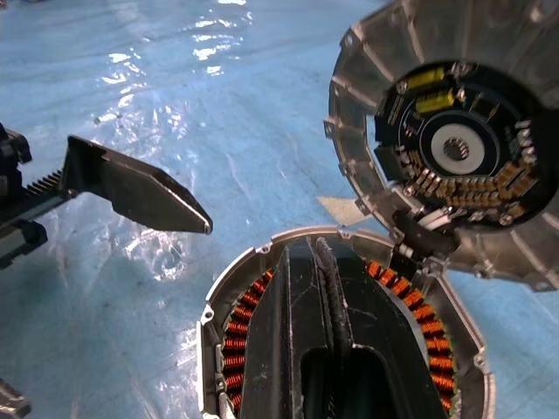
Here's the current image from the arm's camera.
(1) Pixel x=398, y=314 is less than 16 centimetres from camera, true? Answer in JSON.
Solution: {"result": true}
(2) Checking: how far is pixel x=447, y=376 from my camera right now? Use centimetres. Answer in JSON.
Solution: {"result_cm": 11.1}
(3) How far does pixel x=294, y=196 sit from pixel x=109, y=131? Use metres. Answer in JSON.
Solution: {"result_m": 0.171}
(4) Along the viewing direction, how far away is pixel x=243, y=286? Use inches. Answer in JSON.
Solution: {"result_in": 5.4}
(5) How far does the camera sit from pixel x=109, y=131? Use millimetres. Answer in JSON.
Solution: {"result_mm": 278}
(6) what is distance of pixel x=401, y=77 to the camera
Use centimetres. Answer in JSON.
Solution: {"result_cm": 9.8}
